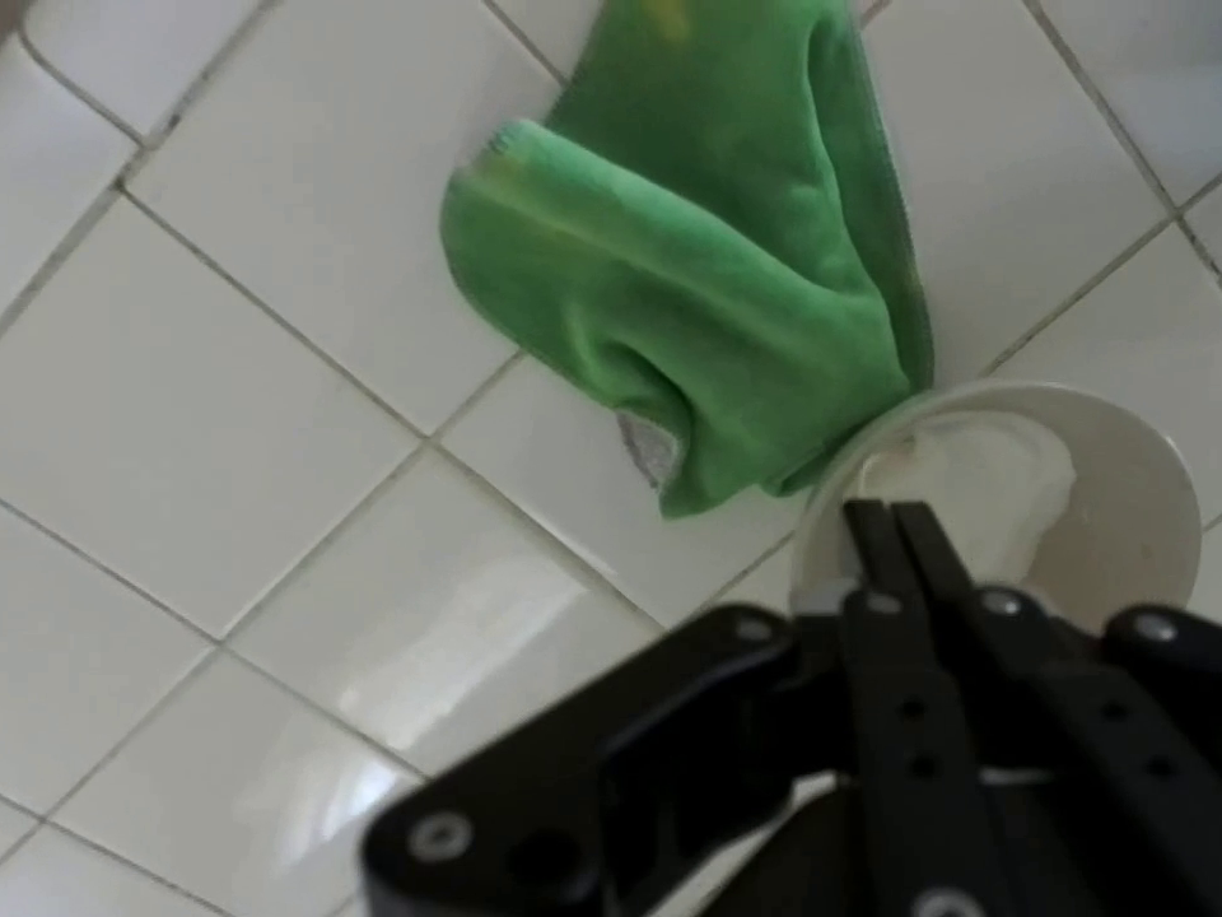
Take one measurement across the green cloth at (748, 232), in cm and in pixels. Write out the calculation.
Actual size ≈ 13.2 cm
Edge pixels: (474, 304), (899, 194)
Apparent size = √((899 - 474)² + (304 - 194)²) = 439 px
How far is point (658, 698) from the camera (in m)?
0.11
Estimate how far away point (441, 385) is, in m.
0.30
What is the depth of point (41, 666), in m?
0.33
